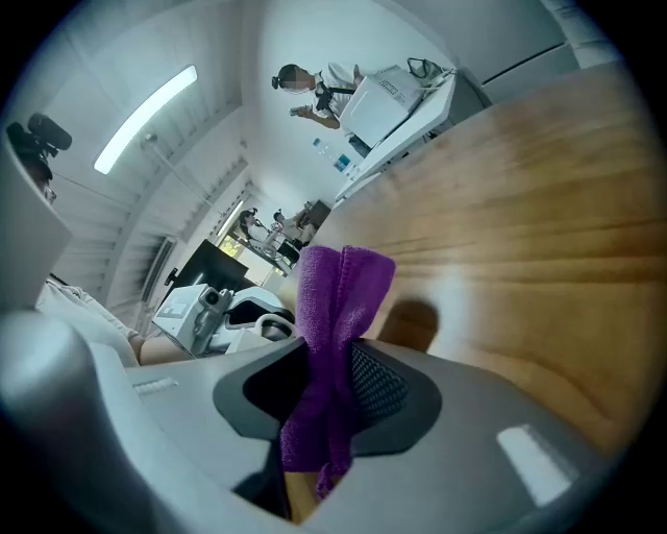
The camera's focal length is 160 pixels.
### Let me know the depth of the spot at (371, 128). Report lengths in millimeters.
673 mm

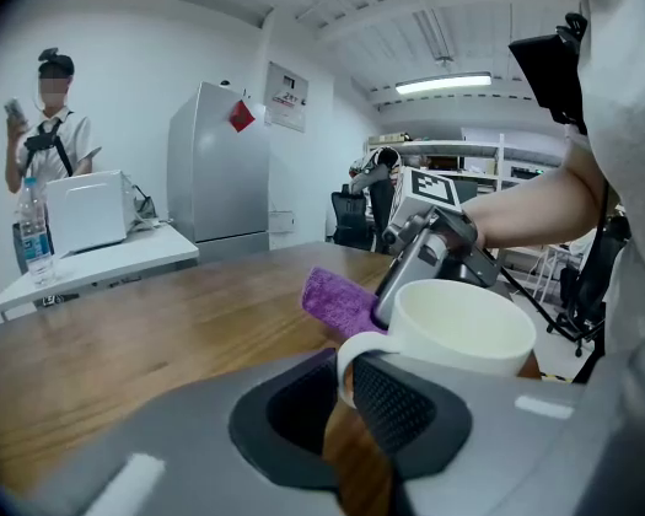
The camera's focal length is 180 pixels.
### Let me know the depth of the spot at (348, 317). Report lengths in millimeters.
152 mm

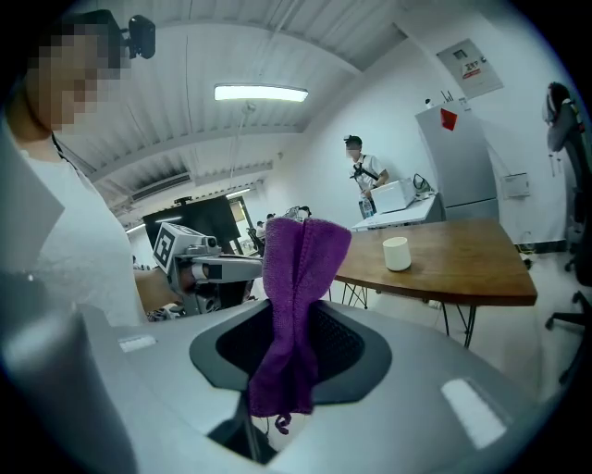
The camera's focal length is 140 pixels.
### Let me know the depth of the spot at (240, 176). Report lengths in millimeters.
4179 mm

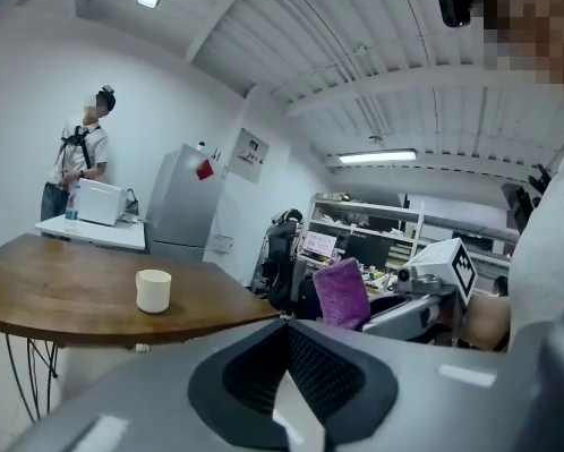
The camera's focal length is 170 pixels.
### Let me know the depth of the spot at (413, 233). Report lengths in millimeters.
2186 mm

